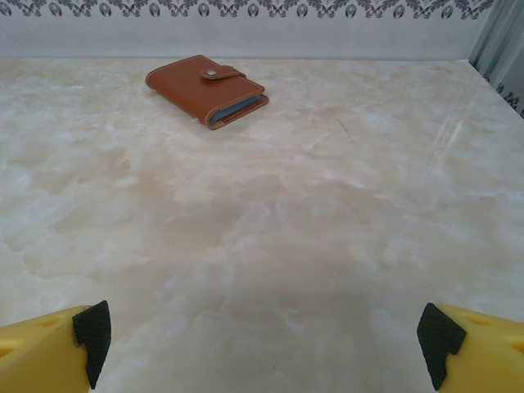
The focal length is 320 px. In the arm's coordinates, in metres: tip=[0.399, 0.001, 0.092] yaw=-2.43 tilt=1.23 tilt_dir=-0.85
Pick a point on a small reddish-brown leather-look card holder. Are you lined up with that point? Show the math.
Small reddish-brown leather-look card holder: at (210, 90)
Going straight down, the gripper lands: below the image
Offset right in the image ≈ -0.050 m
Offset up in the image ≈ 0.248 m
Image right, in the arm's axes = (cos(yaw), sin(yaw)) = (cos(-2.43), sin(-2.43)) = (-0.757, -0.653)
Image up, in the arm's axes = (-sin(yaw), cos(yaw)) = (0.653, -0.757)
Move = offset right × image right + offset up × image up = -0.050 × (-0.757, -0.653) + 0.248 × (0.653, -0.757) = (0.200, -0.155) m
Target = tip + move = (0.399, 0.001) + (0.200, -0.155) = (0.599, -0.154) m
Length of the move = √(0.200² + (-0.155)²) = 0.253 m
Lined up (within 0.02 m)? 0.253 ≥ 0.02, so no
